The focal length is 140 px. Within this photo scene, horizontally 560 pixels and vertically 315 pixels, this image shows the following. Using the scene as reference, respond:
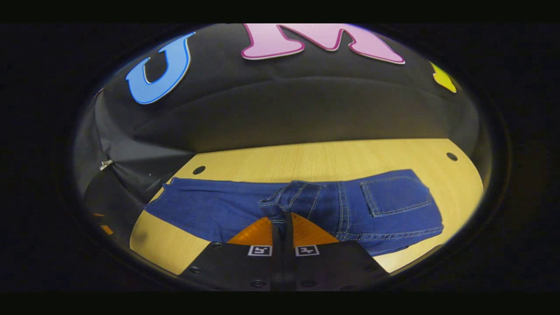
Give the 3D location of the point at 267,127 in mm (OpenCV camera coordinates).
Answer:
(-34, -101, 355)

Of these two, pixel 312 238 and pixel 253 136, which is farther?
pixel 253 136

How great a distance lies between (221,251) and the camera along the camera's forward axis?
0.062 m

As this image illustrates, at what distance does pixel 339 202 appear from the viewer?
0.684 ft

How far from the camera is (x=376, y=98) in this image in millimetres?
235

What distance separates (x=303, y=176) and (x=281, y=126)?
15.6 cm

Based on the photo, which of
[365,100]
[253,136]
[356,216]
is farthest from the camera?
[253,136]

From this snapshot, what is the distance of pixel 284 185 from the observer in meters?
0.268

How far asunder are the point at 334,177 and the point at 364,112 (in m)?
0.195

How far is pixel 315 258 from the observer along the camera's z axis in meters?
0.057

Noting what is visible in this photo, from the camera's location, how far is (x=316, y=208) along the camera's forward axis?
20.9 centimetres

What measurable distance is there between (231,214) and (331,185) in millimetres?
197

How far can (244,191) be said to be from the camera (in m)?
0.278

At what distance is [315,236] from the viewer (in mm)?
89

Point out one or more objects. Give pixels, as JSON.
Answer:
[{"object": "waistband", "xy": [280, 204]}]

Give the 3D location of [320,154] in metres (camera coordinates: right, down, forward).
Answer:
(0.100, -0.018, 0.341)

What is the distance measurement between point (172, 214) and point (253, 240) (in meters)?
0.315
